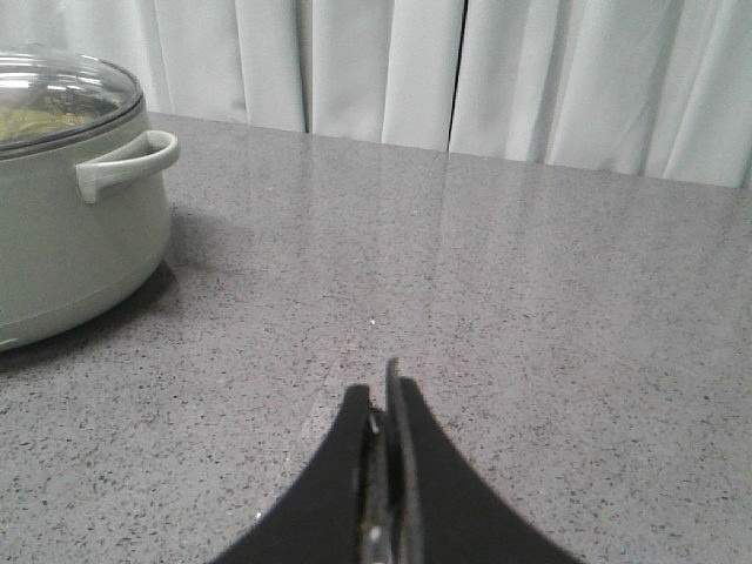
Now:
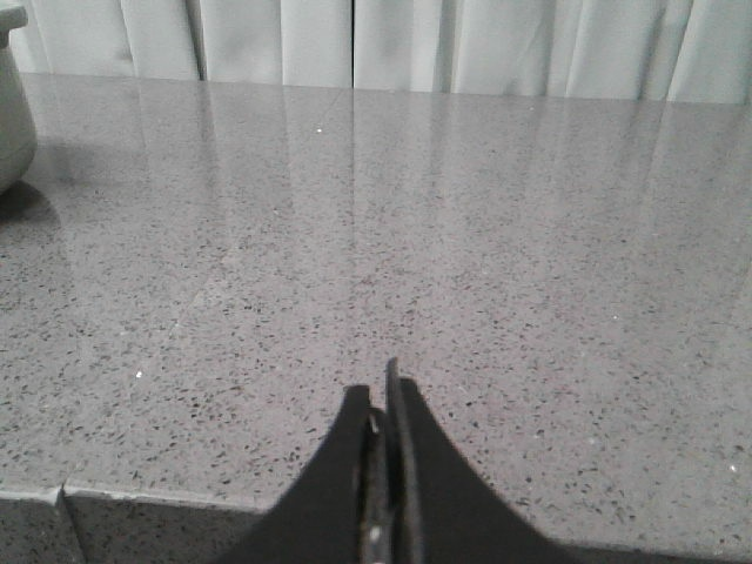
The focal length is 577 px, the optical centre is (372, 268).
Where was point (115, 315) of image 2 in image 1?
[237, 440]
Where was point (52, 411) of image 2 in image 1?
[189, 548]
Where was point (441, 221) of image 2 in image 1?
[526, 349]
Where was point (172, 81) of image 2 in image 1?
[280, 132]
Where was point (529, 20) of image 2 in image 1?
[634, 101]
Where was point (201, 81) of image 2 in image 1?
[306, 134]
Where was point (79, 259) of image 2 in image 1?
[205, 366]
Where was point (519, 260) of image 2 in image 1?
[600, 411]
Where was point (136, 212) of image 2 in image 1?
[252, 310]
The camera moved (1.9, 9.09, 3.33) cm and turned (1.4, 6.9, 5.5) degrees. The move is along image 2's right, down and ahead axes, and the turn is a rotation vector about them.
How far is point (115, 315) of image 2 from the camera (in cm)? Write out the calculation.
Match in image 1: (237, 440)
Lens distortion: small
With the camera's turn undone = (237, 440) rotated by (-1.4, -6.9, -5.5) degrees = (179, 478)
Shift in y = 478 - 315 = 163 px
Pixels from centre = 478 - 268 = 210 px
Depth = (focal length * move down - pixels from centre * move ahead) / shift = (577 * 9.09 - 210 * 3.33) / 163 = (5244.93 - 699.3) / 163 = 4545.63 / 163 = 27.9 cm
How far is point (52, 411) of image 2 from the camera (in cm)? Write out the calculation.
Match in image 1: (189, 548)
Lens distortion: small
With the camera's turn undone = (189, 548) rotated by (-1.4, -6.9, -5.5) degrees = (137, 599)
Shift in y = 599 - 411 = 188 px
Pixels from centre = 599 - 268 = 331 px
Depth = (focal length * move down - pixels from centre * move ahead) / shift = (577 * 9.09 - 331 * 3.33) / 188 = (5244.93 - 1102.23) / 188 = 4142.7 / 188 = 22.0 cm
